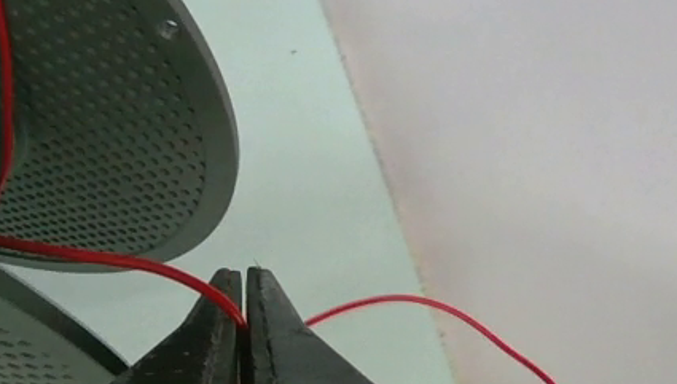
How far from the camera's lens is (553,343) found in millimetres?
593

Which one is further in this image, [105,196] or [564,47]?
[564,47]

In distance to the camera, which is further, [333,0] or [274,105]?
[333,0]

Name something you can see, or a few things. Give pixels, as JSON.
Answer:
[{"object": "thin red cable", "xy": [75, 252]}]

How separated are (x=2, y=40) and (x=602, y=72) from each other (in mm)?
498

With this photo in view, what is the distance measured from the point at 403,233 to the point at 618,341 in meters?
0.192

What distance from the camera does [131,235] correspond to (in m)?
0.195

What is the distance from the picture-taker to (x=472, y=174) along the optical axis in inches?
24.40

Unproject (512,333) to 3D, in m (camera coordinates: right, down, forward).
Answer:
(0.147, 0.123, 0.613)

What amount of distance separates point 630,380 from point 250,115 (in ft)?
1.176

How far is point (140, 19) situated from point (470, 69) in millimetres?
515

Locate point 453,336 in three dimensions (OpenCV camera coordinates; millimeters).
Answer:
(102, 132, 641)

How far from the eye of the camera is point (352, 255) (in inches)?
22.39

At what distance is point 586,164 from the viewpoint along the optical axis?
22.18 inches

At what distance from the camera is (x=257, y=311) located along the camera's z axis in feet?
0.371

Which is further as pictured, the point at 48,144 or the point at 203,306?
the point at 48,144

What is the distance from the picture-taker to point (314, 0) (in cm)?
65.8

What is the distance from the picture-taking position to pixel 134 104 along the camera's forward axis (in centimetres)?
14.6
